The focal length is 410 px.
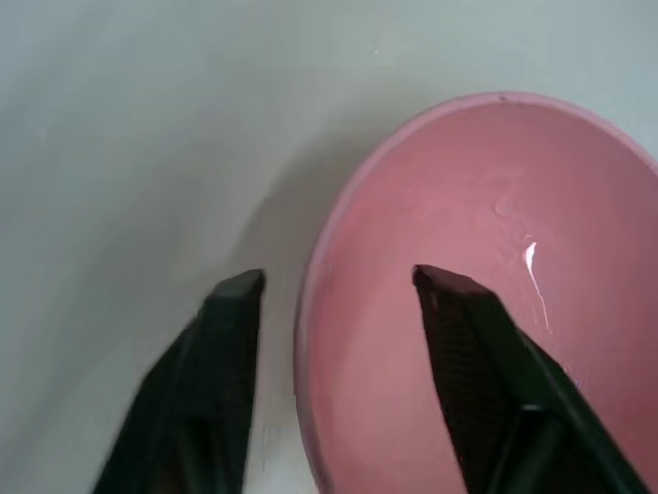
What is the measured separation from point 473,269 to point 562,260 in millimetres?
35

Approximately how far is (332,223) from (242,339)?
0.030m

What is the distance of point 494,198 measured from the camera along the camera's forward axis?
0.135 meters

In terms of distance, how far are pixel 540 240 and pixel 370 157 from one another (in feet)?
0.303

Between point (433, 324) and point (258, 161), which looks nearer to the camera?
point (433, 324)

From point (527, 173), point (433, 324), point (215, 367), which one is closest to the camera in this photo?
point (215, 367)

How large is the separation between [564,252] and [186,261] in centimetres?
13.3

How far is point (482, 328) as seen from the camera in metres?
0.068

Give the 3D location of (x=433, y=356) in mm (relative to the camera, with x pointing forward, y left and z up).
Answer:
(91, -25, -25)

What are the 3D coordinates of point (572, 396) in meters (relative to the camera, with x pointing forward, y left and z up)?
(0.062, -0.038, -0.023)

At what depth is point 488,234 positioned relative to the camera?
14.2cm

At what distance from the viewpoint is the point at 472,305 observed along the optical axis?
7.3 cm

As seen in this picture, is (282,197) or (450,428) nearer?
(450,428)

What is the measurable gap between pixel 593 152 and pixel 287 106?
100mm

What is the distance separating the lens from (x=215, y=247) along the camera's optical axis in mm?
136

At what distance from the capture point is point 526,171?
127 mm

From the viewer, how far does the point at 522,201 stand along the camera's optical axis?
137 millimetres

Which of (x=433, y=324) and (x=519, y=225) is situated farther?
(x=519, y=225)

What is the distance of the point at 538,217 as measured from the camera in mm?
142

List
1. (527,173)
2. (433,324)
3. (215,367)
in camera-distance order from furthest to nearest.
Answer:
(527,173) → (433,324) → (215,367)

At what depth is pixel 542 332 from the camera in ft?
0.494

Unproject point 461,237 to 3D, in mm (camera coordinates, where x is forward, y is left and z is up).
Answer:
(139, -47, 3)

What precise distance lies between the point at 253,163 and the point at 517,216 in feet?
0.310
